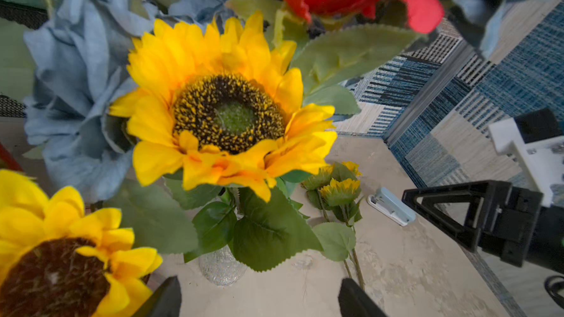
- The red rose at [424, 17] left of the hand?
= no
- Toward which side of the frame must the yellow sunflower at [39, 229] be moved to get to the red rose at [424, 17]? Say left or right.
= right
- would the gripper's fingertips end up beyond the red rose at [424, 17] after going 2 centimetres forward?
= no
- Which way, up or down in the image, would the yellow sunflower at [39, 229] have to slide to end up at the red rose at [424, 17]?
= up
